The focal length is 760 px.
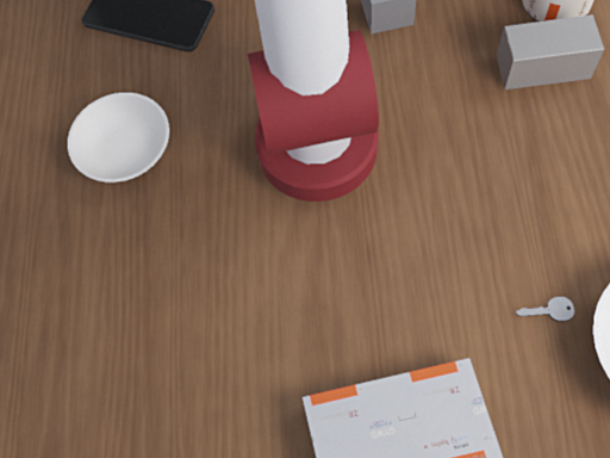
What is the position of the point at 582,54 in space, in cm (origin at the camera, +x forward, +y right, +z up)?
(78.3, 27.7, 17.5)

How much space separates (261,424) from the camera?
69.3cm

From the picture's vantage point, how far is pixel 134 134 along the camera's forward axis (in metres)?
0.828

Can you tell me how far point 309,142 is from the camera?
704 millimetres

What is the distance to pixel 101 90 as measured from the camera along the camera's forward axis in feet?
2.823

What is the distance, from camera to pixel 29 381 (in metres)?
0.722

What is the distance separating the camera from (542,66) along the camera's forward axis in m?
0.794

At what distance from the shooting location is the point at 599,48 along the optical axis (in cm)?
77.9

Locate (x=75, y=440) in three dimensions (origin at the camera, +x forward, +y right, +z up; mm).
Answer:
(696, -213, -196)

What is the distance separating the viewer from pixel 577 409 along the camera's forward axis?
26.88 inches

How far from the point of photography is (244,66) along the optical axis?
2.825 feet

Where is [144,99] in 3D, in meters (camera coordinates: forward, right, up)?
(0.821, -0.174, 0.140)
